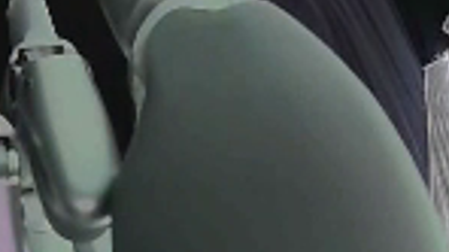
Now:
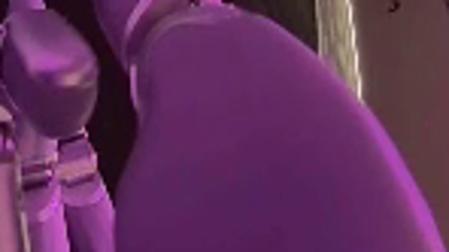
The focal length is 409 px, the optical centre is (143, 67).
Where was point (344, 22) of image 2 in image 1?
out of view
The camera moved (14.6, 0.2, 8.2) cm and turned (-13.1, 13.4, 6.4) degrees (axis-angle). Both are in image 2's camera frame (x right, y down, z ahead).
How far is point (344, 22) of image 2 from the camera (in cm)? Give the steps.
In image 1: out of view, so can't triangulate
Estimated depth ~ 221.3 cm
